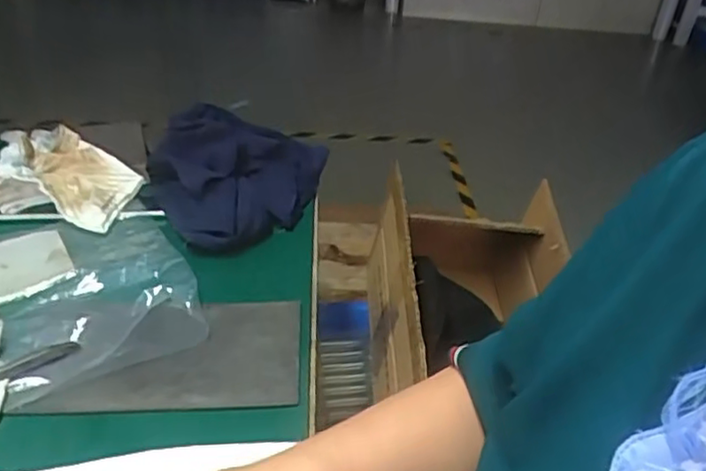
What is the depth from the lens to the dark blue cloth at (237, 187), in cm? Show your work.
Edges: (149, 155), (303, 214)
Physical size across the line of sight ~ 16.9 cm
Size in pixels = sqrt((303 - 149)**2 + (214 - 155)**2) = 165 px
Focal length ~ 640 px
Distance from the camera = focal length * physical size / size in pixels = 640 * 16.9 / 165 = 65.6 cm
